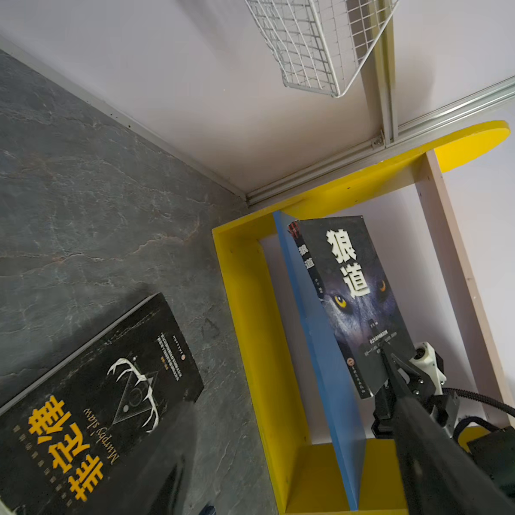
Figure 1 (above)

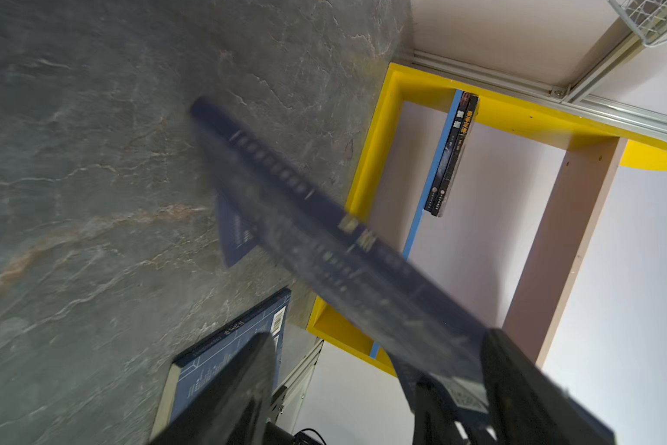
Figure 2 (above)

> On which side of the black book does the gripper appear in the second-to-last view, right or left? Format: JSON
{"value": "right"}
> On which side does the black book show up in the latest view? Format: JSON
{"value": "right"}
